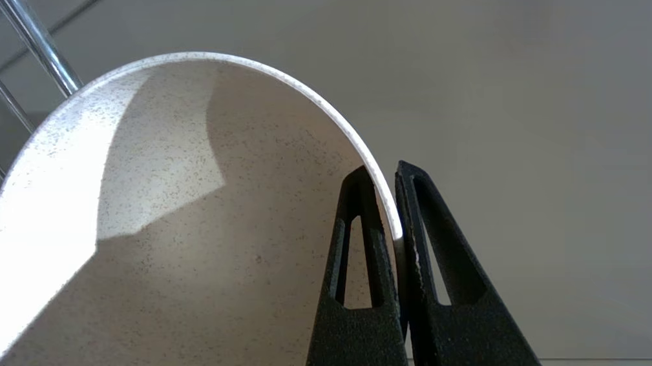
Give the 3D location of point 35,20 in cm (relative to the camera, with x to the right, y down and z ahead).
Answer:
(-18.4, -10.3, 28.6)

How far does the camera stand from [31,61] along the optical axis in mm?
307

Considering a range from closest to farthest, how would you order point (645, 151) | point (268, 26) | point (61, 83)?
point (645, 151), point (268, 26), point (61, 83)

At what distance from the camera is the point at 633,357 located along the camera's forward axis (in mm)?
242

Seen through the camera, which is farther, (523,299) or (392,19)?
(523,299)

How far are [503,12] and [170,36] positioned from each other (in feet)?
0.594

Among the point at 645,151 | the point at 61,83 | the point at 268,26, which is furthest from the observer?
the point at 61,83

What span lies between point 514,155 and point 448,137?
0.034 metres

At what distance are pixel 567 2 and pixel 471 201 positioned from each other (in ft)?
0.352

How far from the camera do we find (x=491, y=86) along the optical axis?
194 millimetres

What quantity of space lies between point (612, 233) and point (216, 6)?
240 millimetres

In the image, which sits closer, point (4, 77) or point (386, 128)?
point (386, 128)

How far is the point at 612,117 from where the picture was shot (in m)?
0.180

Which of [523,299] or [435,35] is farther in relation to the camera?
[523,299]

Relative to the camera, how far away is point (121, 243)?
0.175 metres

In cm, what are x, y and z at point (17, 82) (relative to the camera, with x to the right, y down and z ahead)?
(-22.3, -7.2, 32.5)

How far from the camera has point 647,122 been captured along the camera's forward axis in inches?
6.90

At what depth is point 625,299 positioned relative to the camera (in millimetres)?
224

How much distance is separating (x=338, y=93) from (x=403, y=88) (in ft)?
0.117

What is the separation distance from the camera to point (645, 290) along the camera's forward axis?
8.52 inches

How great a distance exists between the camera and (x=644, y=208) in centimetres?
19.4

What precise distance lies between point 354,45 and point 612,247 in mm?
172

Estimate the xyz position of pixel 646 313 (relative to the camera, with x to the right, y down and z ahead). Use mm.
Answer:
(183, 74, 223)
